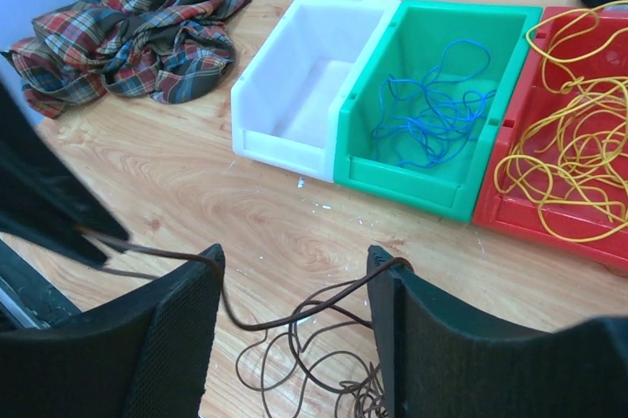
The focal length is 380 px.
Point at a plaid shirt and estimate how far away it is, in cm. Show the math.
Position in the image: (119, 39)
Edges: (11, 65), (229, 39)
Size in the image = √((229 - 11)² + (65 - 39)²) = 220 px
Real size ≈ 30.4 cm
Distance = focal length · real size / size in the image = 380 · 30.4 / 220 = 52.5 cm
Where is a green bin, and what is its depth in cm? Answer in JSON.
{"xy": [407, 186], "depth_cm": 30.6}
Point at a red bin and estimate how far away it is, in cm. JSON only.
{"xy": [528, 219], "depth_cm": 26.4}
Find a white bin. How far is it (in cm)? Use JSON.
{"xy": [281, 144], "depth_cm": 36.0}
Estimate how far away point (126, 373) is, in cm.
7.1
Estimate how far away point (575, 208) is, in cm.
26.4
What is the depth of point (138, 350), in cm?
7.6
